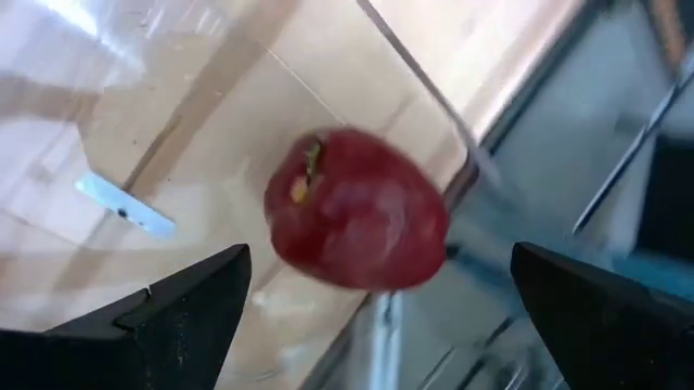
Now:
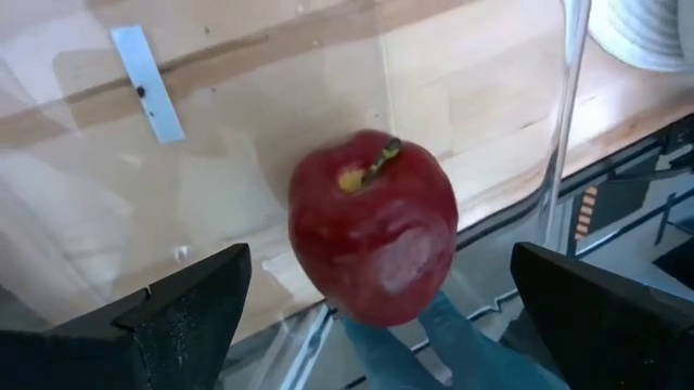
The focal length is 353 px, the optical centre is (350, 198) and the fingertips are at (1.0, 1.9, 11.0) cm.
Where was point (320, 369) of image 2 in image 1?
[409, 338]
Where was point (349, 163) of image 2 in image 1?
[294, 176]
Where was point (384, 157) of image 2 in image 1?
[310, 158]
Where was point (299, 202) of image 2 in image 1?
[272, 225]
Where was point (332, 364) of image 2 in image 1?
[418, 328]
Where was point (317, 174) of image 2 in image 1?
[277, 198]
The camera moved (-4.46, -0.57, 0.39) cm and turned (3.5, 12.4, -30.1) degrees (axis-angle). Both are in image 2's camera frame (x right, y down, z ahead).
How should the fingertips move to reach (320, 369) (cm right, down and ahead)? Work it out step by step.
Same point in image 1: (409, 338)
Lens distortion: small
Without the rotation = (409, 338) rotated by (-3.5, -12.4, 30.1) degrees = (249, 356)
Parallax in x = 249 - 320 = -71 px
Pixels from centre = 249 - 350 = -101 px
Depth = (focal length · move right - pixels from centre · move ahead) / parallax = (353 · (-4.46) - (-101) · 0.39) / (-71) = (-1574.38 - (-39.39)) / (-71) = -1534.99 / (-71) = 21.6 cm
Right of the camera = (x - centre x) · depth / focal length = (320 - 350) · 21.6 / 353 = -1.8 cm
Down from the camera = (y - centre y) · depth / focal length = (369 - 198) · 21.6 / 353 = 10.5 cm
Offset = (right, down, depth) - fingertips = (-1.8, 10.5, 21.6) - (1.0, 1.9, 11.0) = (-2.8, 8.6, 10.6) cm
Would the fingertips close on that exact spot? no
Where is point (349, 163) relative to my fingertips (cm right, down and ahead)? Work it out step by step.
Same point in image 1: (294, 176)
Lens distortion: small
Without the rotation = (294, 176) rotated by (-3.5, -12.4, 30.1) degrees = (230, 149)
Parallax in x = 230 - 349 = -119 px
Pixels from centre = 230 - 350 = -120 px
Depth = (focal length · move right - pixels from centre · move ahead) / parallax = (353 · (-4.46) - (-120) · 0.39) / (-119) = (-1574.38 - (-46.8)) / (-119) = -1527.58 / (-119) = 12.8 cm
Right of the camera = (x - centre x) · depth / focal length = (349 - 350) · 12.8 / 353 = 0.0 cm
Down from the camera = (y - centre y) · depth / focal length = (163 - 198) · 12.8 / 353 = -1.3 cm
Offset = (right, down, depth) - fingertips = (0.0, -1.3, 12.8) - (1.0, 1.9, 11.0) = (-1.0, -3.2, 1.8) cm
Would the fingertips close on that exact spot? no
